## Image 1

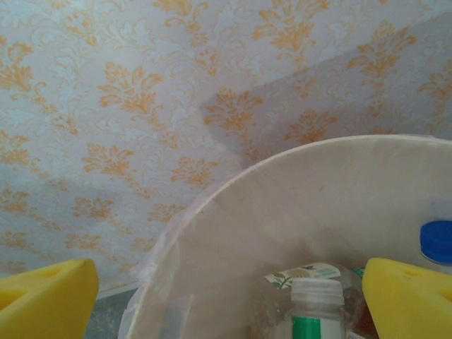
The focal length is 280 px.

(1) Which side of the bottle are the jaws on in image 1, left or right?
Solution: left
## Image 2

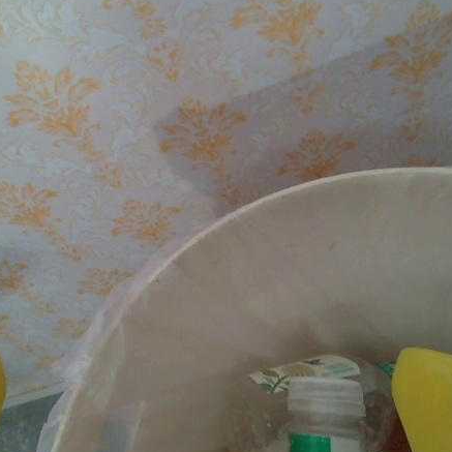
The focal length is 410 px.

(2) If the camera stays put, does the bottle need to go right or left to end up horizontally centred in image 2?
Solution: left
